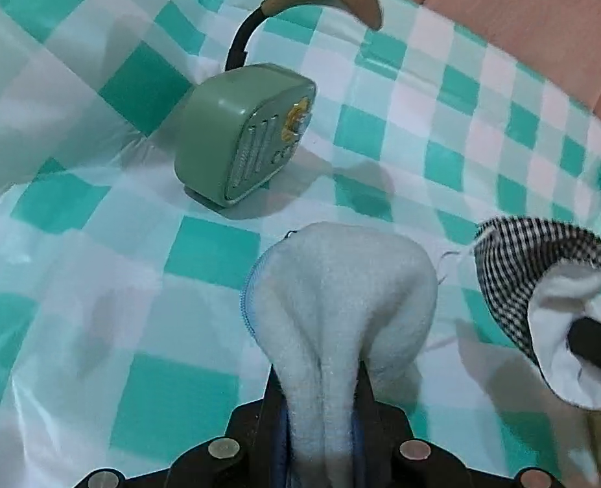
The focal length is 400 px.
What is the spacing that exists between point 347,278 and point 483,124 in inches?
17.56

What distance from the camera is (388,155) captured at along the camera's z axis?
17.05 inches

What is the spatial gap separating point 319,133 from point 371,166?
0.216ft

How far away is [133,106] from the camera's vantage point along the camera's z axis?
264mm

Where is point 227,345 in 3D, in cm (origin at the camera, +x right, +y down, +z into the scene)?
(-3.9, 5.3, 20.6)

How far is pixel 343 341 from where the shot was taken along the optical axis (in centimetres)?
10.9

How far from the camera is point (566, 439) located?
0.22 m

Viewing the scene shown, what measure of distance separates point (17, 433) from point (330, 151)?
0.36 metres

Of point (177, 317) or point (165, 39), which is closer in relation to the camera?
point (177, 317)

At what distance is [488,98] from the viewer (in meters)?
0.47

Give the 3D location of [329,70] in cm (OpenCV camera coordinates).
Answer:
(3.1, -19.9, 42.7)

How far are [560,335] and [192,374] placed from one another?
7.06 inches

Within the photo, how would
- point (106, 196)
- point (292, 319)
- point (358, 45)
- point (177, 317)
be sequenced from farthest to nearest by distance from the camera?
point (358, 45), point (106, 196), point (177, 317), point (292, 319)

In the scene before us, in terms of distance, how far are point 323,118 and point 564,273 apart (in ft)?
1.06

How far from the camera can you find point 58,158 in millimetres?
231

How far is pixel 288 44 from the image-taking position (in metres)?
0.41

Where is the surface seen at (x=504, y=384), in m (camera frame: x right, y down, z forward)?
(0.145, 0.099, 0.245)

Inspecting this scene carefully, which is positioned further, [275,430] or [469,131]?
[469,131]

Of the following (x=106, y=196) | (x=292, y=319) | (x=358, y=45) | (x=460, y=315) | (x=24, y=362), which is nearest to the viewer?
(x=292, y=319)

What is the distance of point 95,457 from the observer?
139 mm

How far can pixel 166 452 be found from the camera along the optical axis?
153 millimetres

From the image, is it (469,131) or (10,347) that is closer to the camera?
(10,347)

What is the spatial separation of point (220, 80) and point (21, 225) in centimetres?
15.7
